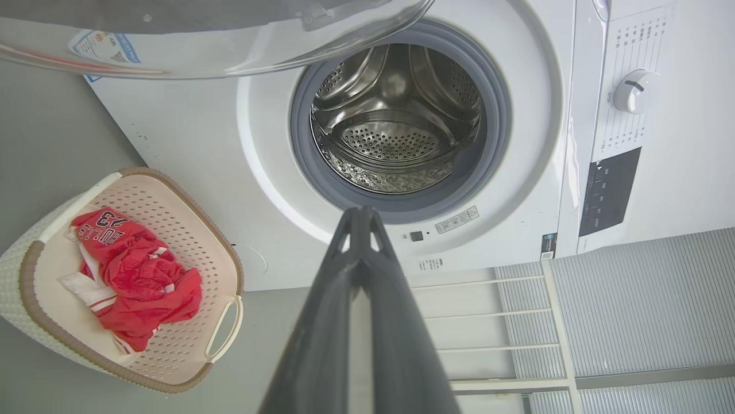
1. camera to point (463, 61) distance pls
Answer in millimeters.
385
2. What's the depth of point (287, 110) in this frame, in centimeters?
45.0
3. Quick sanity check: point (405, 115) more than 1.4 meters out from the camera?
nope
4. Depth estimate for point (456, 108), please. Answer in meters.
0.770
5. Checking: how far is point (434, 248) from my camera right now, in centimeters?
56.3
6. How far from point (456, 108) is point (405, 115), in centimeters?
14.6
